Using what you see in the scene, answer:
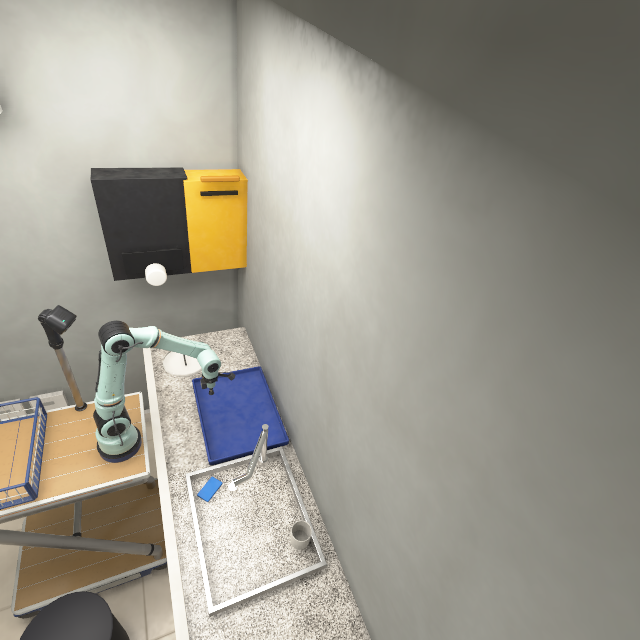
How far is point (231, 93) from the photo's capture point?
6.148 feet

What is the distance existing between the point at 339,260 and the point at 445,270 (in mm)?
449

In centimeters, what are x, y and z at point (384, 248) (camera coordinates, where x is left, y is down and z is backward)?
(-15.0, -16.6, -92.2)

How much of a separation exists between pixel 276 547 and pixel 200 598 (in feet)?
1.017

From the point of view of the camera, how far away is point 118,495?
2383 millimetres

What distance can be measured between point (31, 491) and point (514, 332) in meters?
1.752

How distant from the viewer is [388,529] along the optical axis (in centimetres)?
112.2

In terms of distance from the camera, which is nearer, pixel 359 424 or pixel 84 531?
pixel 359 424

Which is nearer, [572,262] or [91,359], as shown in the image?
[572,262]

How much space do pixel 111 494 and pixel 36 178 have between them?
178.8cm

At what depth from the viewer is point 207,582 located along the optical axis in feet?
4.625

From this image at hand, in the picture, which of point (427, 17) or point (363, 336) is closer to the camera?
point (427, 17)

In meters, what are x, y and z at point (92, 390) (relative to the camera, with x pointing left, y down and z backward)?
(1.509, 0.468, -2.630)

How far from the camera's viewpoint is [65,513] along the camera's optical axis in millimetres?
2268

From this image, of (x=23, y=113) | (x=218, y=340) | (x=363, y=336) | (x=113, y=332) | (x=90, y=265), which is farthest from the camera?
(x=218, y=340)

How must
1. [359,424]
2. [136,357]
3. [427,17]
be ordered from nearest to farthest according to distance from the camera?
[427,17] < [359,424] < [136,357]

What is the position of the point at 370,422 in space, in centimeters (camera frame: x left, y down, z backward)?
(-14.3, 29.0, -112.3)

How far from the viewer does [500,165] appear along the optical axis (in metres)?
0.597

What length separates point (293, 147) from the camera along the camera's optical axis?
133.8 centimetres

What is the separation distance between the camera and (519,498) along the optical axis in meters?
0.662

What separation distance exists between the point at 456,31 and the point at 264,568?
1698 mm

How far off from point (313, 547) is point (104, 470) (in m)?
0.914

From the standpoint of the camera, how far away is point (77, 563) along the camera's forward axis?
2.086 metres
